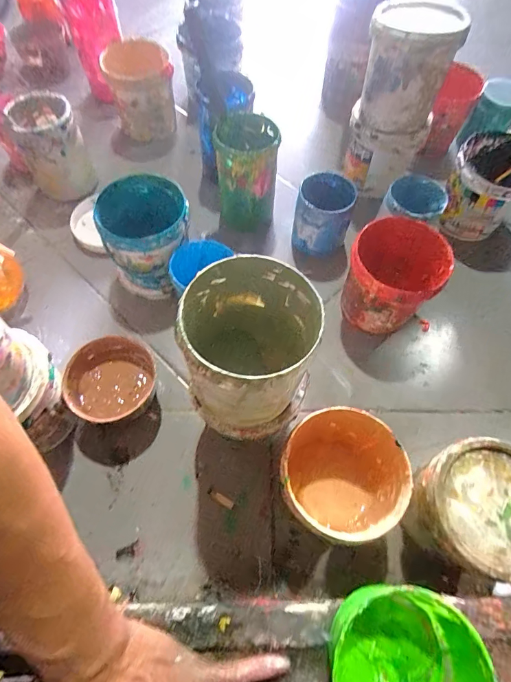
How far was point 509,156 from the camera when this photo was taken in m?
0.637

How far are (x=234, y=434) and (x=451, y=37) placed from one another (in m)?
0.550

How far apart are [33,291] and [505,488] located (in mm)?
678

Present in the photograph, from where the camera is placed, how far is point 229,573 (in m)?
0.437

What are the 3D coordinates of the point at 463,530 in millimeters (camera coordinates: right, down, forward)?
(196, 179, 363)

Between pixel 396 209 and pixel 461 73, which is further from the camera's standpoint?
pixel 461 73

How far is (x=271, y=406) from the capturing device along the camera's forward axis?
0.380 m

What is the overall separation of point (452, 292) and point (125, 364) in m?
0.531

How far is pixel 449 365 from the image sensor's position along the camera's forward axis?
56.7 centimetres

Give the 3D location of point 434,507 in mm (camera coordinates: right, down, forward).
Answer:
(171, 160, 369)

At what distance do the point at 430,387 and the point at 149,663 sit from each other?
0.462 metres

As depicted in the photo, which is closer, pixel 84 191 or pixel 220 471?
pixel 220 471

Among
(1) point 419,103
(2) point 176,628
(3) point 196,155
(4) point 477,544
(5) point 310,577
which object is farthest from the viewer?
(3) point 196,155

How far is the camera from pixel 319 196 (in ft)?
1.903

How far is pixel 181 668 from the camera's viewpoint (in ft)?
0.958

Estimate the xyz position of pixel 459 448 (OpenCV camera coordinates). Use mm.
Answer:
(207, 109, 391)

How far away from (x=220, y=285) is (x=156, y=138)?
0.564m

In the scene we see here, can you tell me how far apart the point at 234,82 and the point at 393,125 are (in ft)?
0.857

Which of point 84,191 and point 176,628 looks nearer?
point 176,628

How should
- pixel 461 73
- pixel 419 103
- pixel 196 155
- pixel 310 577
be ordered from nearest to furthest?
pixel 310 577, pixel 419 103, pixel 461 73, pixel 196 155

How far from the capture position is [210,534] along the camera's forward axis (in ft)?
1.499

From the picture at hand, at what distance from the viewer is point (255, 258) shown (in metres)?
0.325

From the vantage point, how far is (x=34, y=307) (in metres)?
0.592
